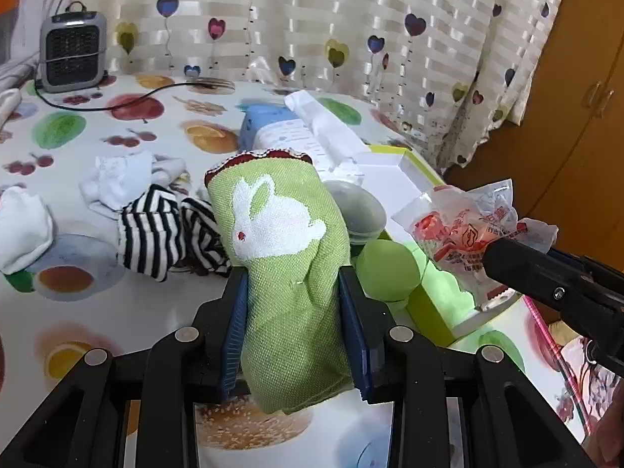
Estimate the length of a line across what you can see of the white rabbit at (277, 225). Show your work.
True span ≈ 3.4 cm
Endpoints: (269, 175), (282, 255)
Apparent span = √((282 − 269)² + (255 − 175)²) = 81 px
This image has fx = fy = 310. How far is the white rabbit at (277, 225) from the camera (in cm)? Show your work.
Depth = focal length × true span / apparent span = 310 × 3.4 / 81 = 13.0 cm
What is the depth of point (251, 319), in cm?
10.7
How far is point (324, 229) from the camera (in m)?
0.126
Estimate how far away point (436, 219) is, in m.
0.143
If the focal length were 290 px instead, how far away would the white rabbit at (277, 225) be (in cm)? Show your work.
Depth = focal length × true span / apparent span = 290 × 3.4 / 81 = 12.2 cm
